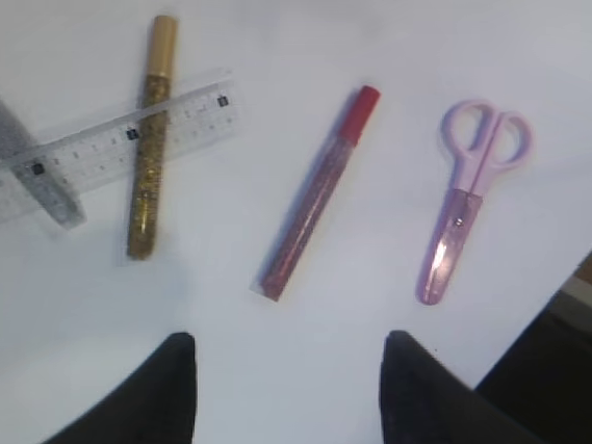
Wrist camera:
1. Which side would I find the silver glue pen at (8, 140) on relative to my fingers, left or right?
left
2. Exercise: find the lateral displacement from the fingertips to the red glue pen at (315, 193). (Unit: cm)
right by 1.6 cm
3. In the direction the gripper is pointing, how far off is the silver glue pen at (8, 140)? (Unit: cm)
16.5 cm
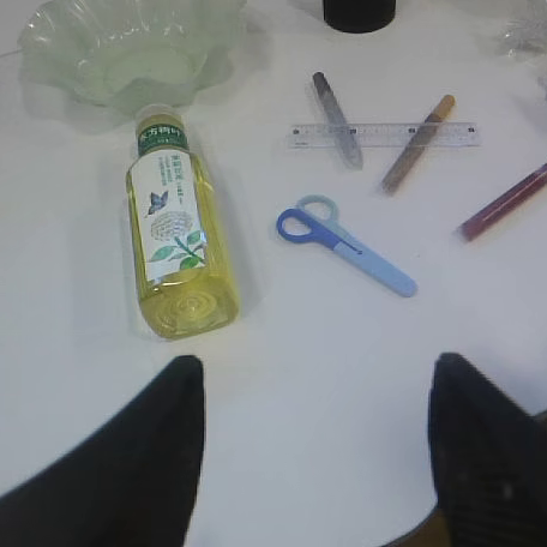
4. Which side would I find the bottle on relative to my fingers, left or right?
left
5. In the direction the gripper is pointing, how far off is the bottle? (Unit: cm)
26.1 cm
